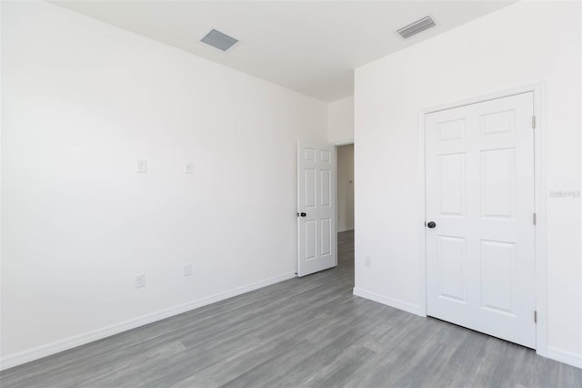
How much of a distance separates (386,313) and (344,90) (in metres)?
3.14

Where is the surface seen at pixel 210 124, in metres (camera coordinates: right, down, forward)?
(-0.97, -0.84, 3.23)

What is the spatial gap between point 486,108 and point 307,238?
2736 mm

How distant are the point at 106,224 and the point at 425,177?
3175mm

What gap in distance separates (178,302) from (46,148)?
1909 mm

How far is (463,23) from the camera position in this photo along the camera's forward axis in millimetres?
2510

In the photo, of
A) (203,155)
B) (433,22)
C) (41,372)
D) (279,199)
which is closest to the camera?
(41,372)

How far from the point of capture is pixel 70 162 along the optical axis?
2318mm

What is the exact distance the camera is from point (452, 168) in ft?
8.63

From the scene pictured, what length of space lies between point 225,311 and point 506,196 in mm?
2975

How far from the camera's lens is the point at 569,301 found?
203cm

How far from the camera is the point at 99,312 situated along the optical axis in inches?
97.0

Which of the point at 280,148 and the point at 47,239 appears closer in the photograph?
the point at 47,239

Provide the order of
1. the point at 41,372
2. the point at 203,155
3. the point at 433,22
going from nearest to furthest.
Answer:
1. the point at 41,372
2. the point at 433,22
3. the point at 203,155

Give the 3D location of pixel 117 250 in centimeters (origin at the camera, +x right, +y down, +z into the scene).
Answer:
(-166, 54, 256)

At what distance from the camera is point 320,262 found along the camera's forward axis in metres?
4.37

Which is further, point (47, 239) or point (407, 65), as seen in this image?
point (407, 65)

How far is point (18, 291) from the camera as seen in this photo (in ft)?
6.89

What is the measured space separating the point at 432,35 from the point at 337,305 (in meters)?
3.04

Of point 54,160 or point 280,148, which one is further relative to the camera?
point 280,148

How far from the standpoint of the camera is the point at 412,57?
9.47 ft

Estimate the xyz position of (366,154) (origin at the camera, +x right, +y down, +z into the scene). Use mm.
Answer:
(934, -492, 3336)

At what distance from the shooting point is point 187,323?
273 centimetres
